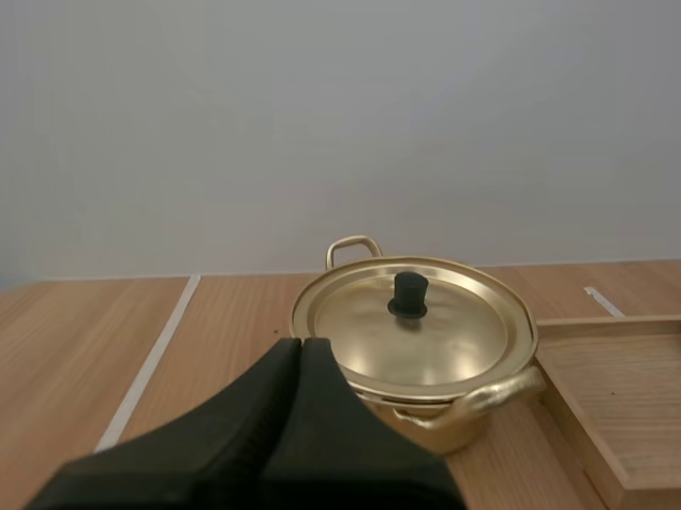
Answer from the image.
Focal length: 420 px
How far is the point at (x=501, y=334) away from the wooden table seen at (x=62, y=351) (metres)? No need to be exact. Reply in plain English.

The distance from the point at (x=501, y=334) to the wooden table seen at (x=62, y=351) is 0.38 m.

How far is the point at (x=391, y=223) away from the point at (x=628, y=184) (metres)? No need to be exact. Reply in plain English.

The distance from the point at (x=391, y=223) to the point at (x=628, y=184) is 0.28 m.

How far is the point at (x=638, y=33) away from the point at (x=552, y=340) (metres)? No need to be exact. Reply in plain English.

The distance from the point at (x=638, y=33) to the point at (x=552, y=340) is 0.31 m.

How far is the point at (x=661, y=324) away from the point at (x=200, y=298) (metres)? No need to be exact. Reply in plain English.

The distance from the point at (x=661, y=324) to the point at (x=200, y=298) is 0.45 m.

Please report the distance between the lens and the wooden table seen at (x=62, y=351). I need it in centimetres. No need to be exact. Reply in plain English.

Relative to the camera, the wooden table seen at (x=62, y=351) sits at a depth of 38 cm.

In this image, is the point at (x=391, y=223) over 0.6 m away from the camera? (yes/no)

No.

